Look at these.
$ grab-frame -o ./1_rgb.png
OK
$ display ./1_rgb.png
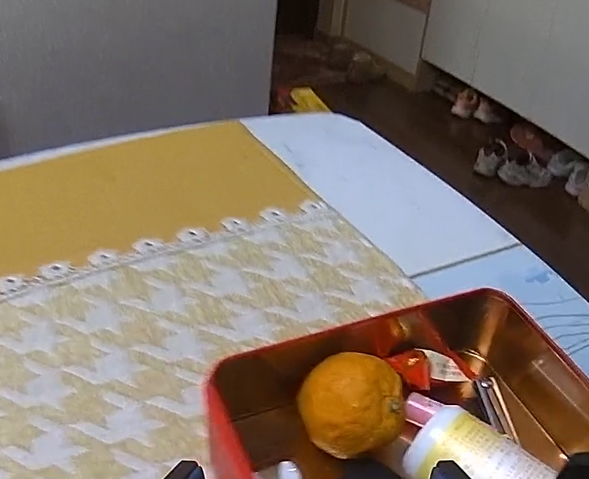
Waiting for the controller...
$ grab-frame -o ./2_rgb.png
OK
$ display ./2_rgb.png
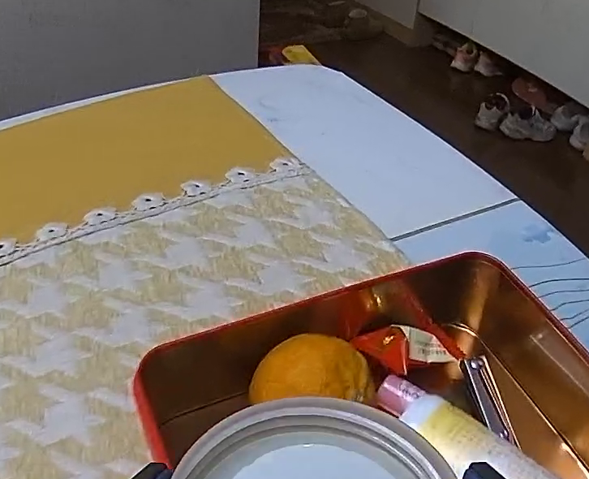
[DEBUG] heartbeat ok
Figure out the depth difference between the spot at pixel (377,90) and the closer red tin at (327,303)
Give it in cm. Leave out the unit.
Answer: 202.4
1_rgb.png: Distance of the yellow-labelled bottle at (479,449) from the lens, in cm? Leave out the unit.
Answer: 26.0
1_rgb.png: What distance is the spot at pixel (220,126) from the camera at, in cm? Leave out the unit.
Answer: 61.1
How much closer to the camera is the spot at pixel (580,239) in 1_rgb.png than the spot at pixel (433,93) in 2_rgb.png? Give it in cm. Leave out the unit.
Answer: 41.0
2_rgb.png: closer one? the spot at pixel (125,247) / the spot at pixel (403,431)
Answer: spot at pixel (403,431)
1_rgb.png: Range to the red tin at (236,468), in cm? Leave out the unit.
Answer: 23.8
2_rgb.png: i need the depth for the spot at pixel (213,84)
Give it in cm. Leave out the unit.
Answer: 55.4
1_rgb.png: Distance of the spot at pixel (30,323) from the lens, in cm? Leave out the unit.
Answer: 37.2
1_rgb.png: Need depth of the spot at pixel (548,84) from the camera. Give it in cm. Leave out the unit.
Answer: 209.0
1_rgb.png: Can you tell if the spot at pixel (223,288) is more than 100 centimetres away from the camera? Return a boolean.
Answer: false
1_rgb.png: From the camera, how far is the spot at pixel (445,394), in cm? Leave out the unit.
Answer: 33.7
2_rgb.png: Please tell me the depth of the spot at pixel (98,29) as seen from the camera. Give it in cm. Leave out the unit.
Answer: 114.8
